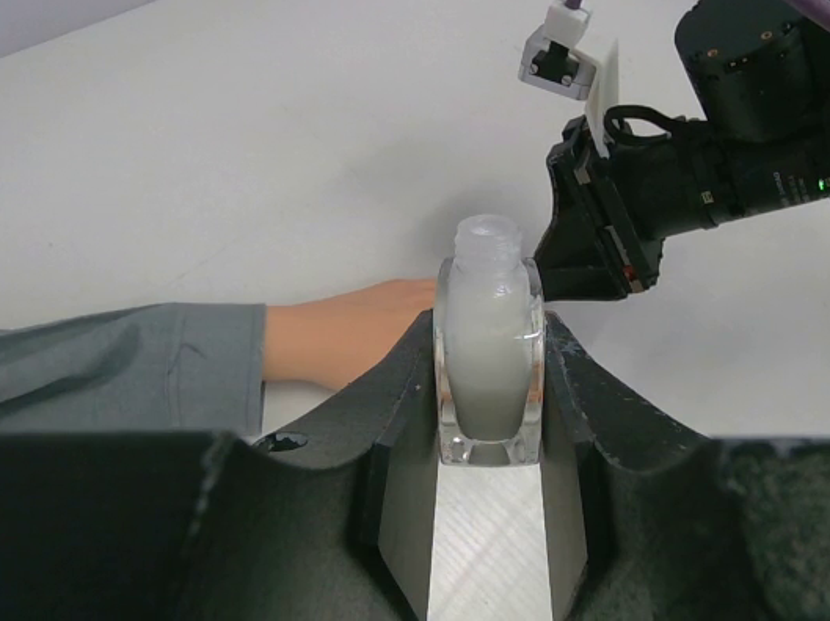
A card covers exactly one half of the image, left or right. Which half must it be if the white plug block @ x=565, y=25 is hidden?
right

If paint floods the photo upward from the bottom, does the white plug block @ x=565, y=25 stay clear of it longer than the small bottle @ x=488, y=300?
yes

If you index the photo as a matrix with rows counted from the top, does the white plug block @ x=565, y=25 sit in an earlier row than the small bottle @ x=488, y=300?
yes

